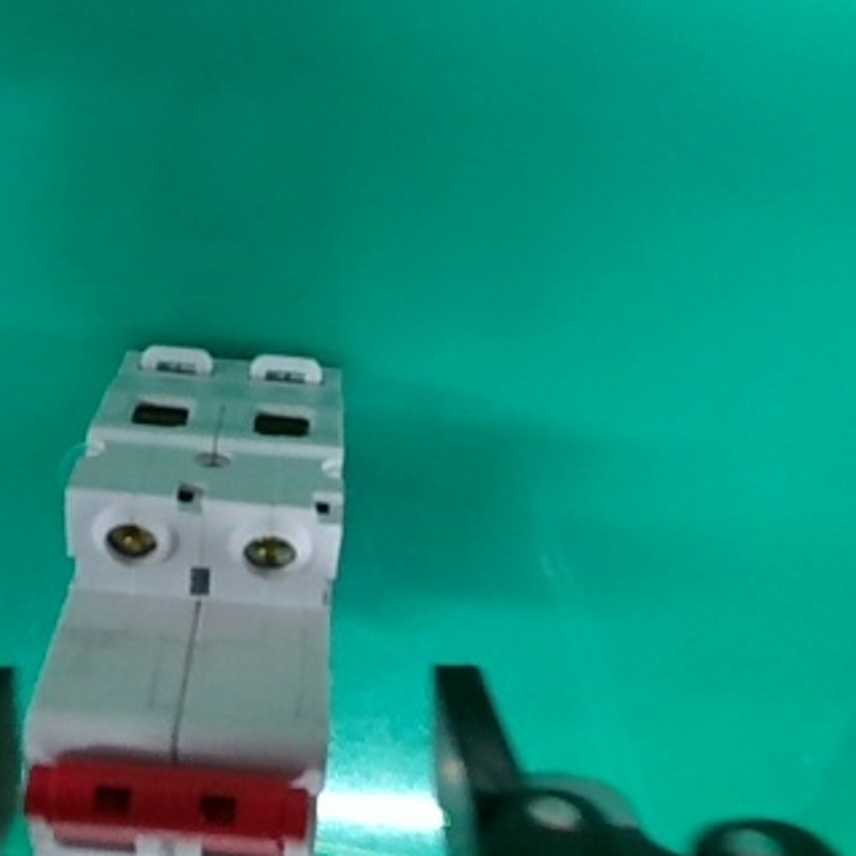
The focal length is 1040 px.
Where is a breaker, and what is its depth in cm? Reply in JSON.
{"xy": [173, 741], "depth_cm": 11.9}
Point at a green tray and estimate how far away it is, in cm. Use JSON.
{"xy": [626, 71], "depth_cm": 14.6}
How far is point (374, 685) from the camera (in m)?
0.199
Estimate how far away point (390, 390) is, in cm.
17.1
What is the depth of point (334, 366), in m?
0.169
